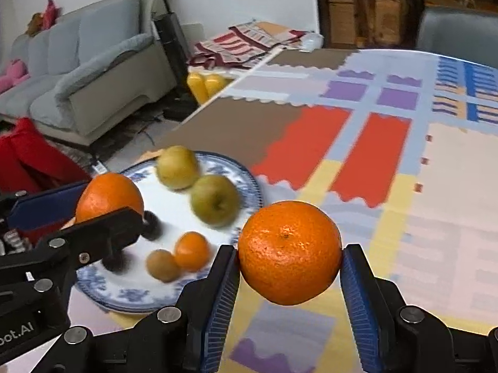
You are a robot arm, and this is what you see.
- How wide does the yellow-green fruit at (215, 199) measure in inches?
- ~2.0 inches
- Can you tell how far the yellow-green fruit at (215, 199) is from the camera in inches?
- ~11.3 inches
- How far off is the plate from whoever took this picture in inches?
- ~9.6 inches
